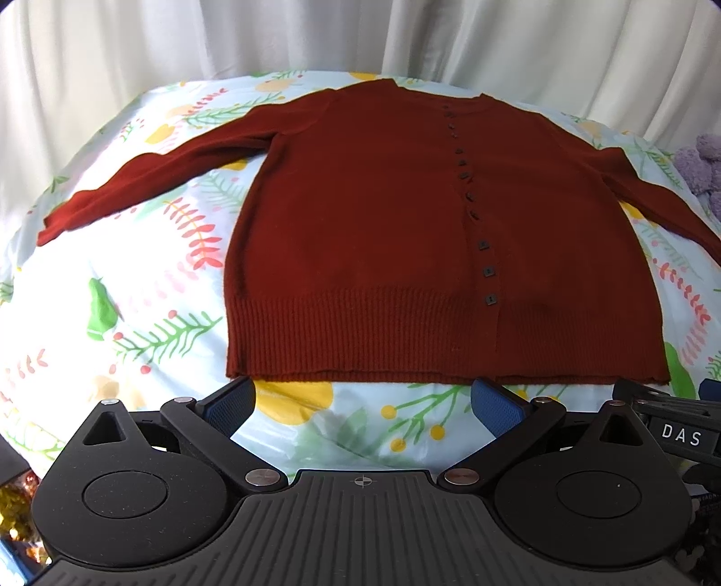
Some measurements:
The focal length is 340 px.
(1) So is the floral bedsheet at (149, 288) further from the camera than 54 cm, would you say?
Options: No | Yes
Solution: No
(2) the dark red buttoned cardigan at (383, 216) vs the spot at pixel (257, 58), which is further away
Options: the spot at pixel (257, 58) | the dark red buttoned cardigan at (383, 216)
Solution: the spot at pixel (257, 58)
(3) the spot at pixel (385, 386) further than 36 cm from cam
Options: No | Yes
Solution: No
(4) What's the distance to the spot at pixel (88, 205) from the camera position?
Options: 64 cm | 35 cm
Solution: 35 cm
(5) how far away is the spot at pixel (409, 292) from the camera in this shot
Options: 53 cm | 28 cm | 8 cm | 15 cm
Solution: 28 cm
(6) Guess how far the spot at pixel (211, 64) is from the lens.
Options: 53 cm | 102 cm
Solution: 53 cm
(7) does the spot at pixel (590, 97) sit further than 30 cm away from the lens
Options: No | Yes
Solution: Yes
